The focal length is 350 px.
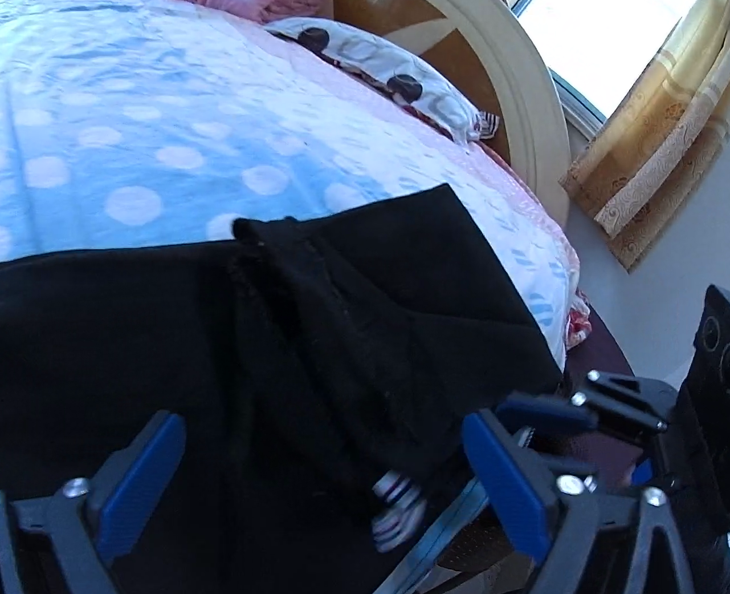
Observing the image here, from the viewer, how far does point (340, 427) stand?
0.13 metres

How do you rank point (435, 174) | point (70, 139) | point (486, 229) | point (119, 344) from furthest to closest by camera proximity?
point (435, 174) > point (486, 229) > point (70, 139) > point (119, 344)

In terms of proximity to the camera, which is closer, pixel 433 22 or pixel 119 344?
pixel 119 344

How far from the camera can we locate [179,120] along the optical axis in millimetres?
216

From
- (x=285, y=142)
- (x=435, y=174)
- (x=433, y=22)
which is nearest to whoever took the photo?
(x=285, y=142)

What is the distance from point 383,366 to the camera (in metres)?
0.15

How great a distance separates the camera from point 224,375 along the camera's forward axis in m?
0.12

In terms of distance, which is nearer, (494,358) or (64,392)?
(64,392)

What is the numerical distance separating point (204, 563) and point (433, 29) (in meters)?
1.26

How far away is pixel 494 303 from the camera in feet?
0.64

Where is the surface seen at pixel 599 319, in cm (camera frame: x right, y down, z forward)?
(49.8, 4.0, 61.5)

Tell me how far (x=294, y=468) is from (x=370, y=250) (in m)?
0.11

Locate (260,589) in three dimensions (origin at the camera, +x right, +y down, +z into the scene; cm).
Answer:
(-3.0, 9.4, 7.9)

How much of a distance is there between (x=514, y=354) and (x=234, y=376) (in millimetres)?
149

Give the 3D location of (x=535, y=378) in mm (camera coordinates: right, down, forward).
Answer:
(100, 45, 182)

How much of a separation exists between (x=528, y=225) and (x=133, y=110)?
0.42 meters

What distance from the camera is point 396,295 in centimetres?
17.9

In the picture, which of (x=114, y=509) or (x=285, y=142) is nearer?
(x=114, y=509)

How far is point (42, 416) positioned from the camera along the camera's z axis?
0.07 meters

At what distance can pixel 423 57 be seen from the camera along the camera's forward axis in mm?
925

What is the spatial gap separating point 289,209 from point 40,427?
17.6 cm

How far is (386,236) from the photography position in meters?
0.19

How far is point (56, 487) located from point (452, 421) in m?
0.16
